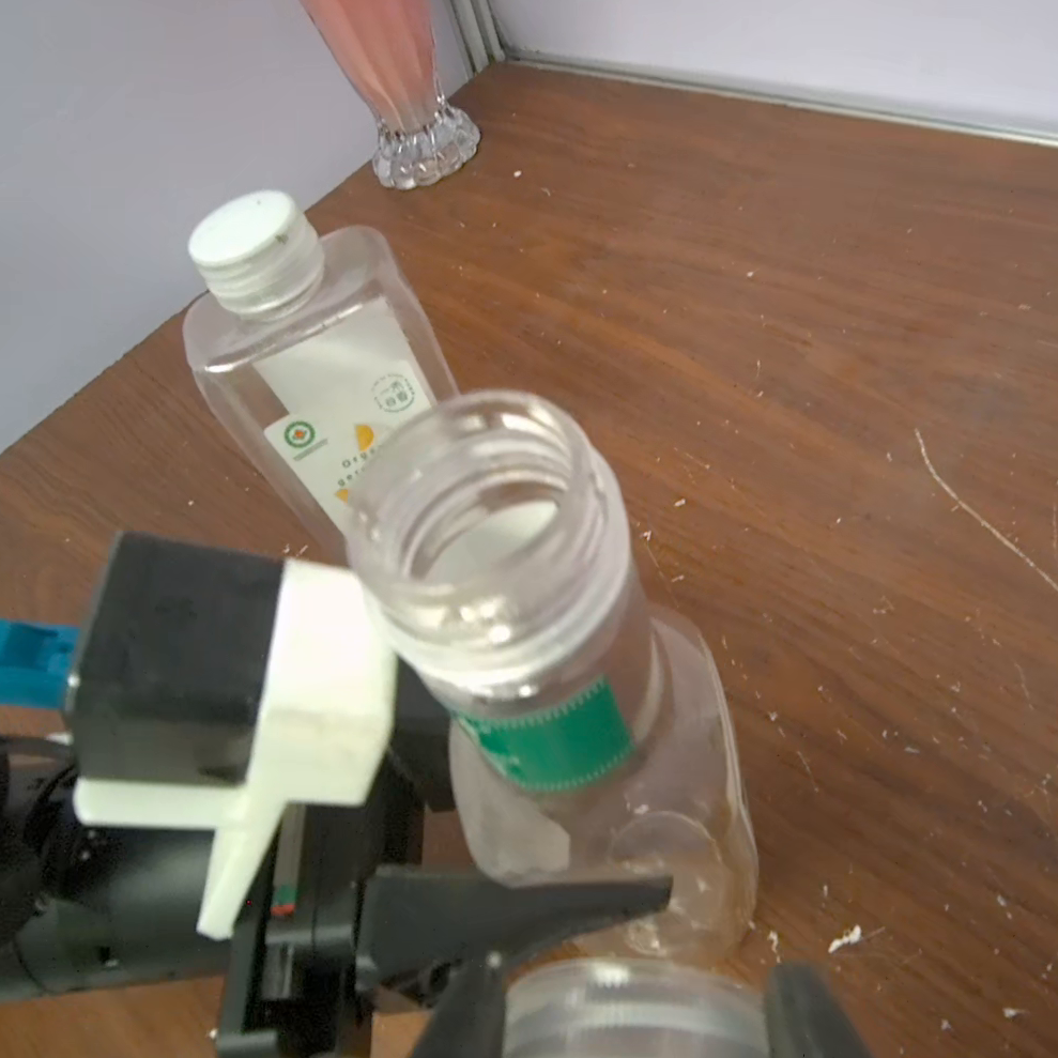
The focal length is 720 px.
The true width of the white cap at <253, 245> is 3.9 centimeters.
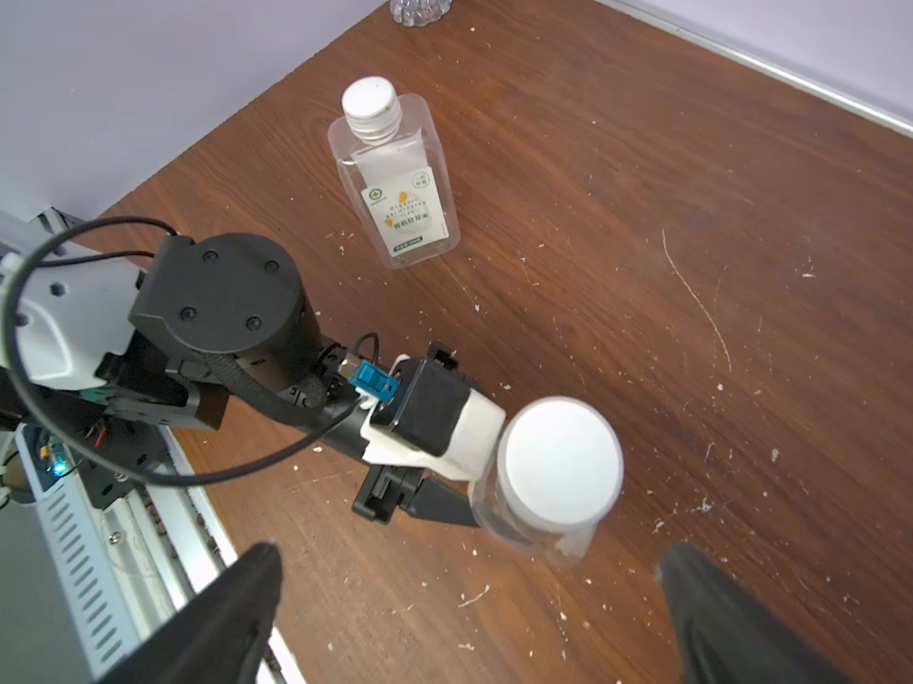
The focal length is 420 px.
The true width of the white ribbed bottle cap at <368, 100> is 3.9 centimeters.
